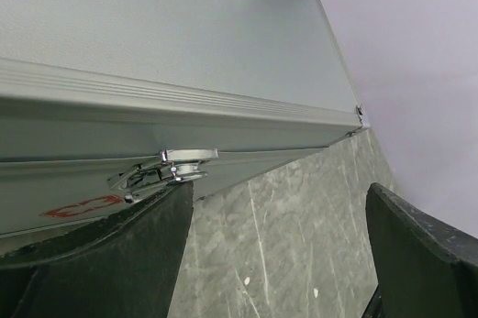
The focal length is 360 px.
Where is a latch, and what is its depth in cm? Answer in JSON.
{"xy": [172, 167], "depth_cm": 13.0}
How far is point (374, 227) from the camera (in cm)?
13.2
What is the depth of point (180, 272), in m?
0.265
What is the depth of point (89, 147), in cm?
10.3
